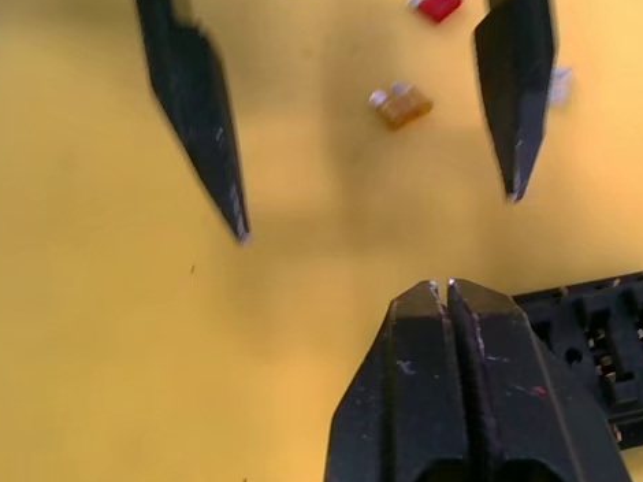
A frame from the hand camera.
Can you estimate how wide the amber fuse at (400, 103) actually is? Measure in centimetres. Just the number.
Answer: 1.9
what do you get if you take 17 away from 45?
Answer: 45 minus 17 is 28.
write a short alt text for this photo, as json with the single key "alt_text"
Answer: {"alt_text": "dark pointed gripper fingers over a yellow surface with a few small colored pieces and a black part at the right edge"}
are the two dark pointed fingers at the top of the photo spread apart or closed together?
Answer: they're spread apart, with a wide gap between them.
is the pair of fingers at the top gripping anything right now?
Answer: no, there's nothing held between them.
